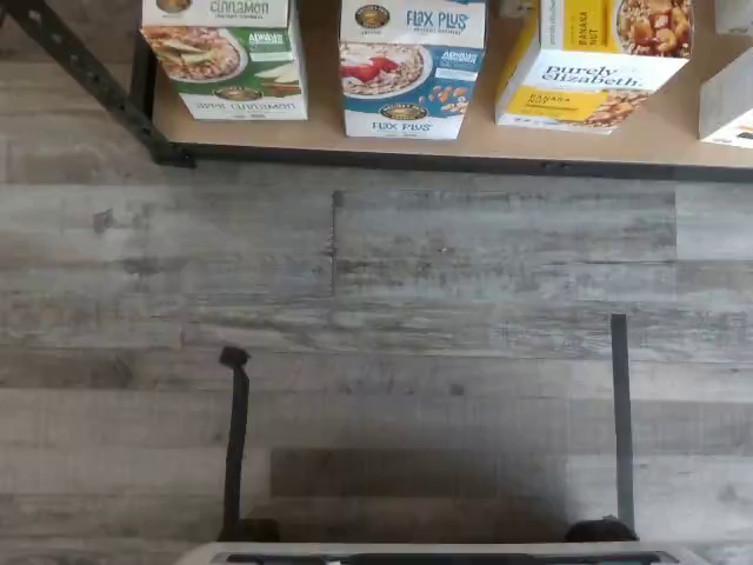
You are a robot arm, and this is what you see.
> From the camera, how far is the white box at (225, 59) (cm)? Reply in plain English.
The white box at (225, 59) has a depth from the camera of 64.2 cm.
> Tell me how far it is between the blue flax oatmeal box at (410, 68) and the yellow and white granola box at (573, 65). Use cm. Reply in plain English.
The blue flax oatmeal box at (410, 68) and the yellow and white granola box at (573, 65) sit about 14.6 cm from each other.
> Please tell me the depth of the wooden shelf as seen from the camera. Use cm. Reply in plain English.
The range from the camera to the wooden shelf is 81.0 cm.
